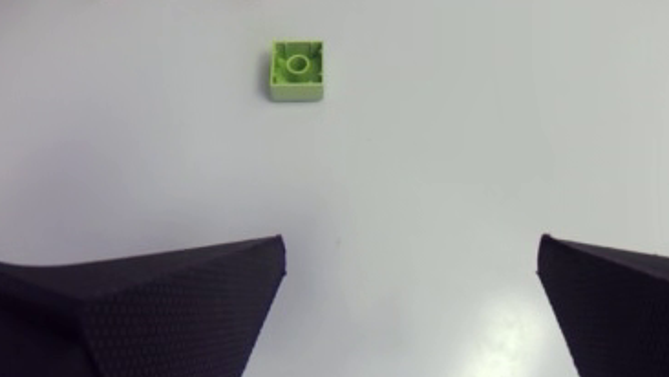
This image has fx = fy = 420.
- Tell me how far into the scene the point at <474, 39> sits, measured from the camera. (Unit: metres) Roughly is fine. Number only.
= 0.27
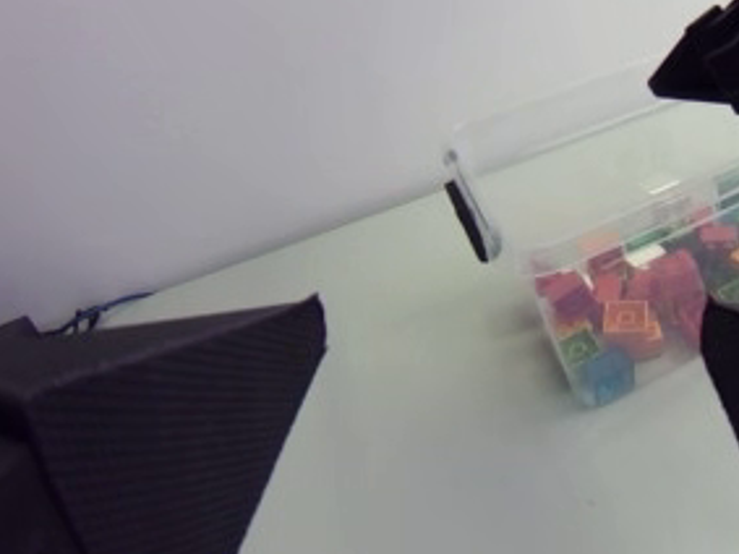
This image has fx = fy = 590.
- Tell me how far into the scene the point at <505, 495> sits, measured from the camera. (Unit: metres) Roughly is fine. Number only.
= 0.39
